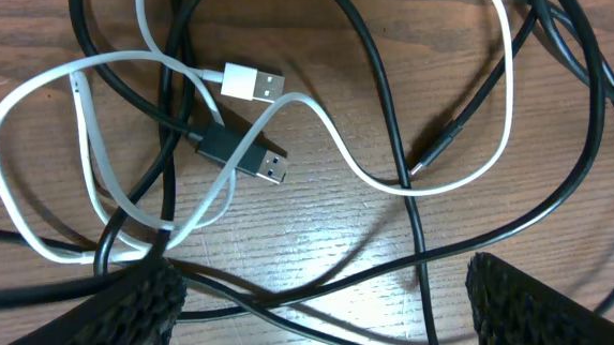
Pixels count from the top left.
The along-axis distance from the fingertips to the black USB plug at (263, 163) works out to 68mm.
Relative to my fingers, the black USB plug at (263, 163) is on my left.
